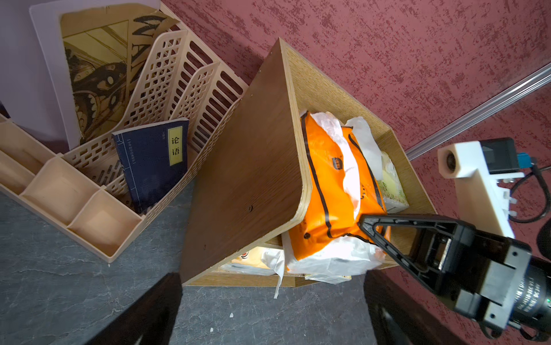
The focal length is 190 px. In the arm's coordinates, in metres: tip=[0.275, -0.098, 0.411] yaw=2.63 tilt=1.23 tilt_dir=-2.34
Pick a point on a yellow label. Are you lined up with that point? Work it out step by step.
Yellow label: at (175, 132)
Where the gripper would land if lowered vertically: (146, 322)
Offset right in the picture ≈ -0.074 m, after correcting for the viewing angle (in raw pixels, the point is right of the landing spot)
Offset up in the picture ≈ 0.287 m
Picture right, in the arm's axes = (cos(yaw), sin(yaw)) = (cos(2.63), sin(2.63)) = (-0.872, 0.490)
Picture up, in the arm's axes = (-sin(yaw), cos(yaw)) = (-0.490, -0.872)
Move = offset right * picture right + offset up * picture up = -0.074 * (-0.872, 0.490) + 0.287 * (-0.490, -0.872) = (-0.076, -0.287) m
Goal = tip + move = (0.275, -0.098) + (-0.076, -0.287) = (0.199, -0.385) m
Length of the move = sqrt((-0.076)^2 + (-0.287)^2) = 0.297 m
Lined up (within 0.02 m)? 0.297 >= 0.02, so no
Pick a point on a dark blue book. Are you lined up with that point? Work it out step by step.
Dark blue book: at (152, 151)
Where the gripper would land if lowered vertically: (146, 322)
Offset right in the picture ≈ -0.098 m, after correcting for the viewing angle (in raw pixels, the point is right of the landing spot)
Offset up in the picture ≈ 0.246 m
Picture right, in the arm's axes = (cos(yaw), sin(yaw)) = (cos(2.63), sin(2.63)) = (-0.872, 0.490)
Picture up, in the arm's axes = (-sin(yaw), cos(yaw)) = (-0.490, -0.872)
Move = offset right * picture right + offset up * picture up = -0.098 * (-0.872, 0.490) + 0.246 * (-0.490, -0.872) = (-0.035, -0.263) m
Goal = tip + move = (0.275, -0.098) + (-0.035, -0.263) = (0.240, -0.361) m
Length of the move = sqrt((-0.035)^2 + (-0.263)^2) = 0.265 m
Lined up (within 0.02 m)? 0.265 >= 0.02, so no
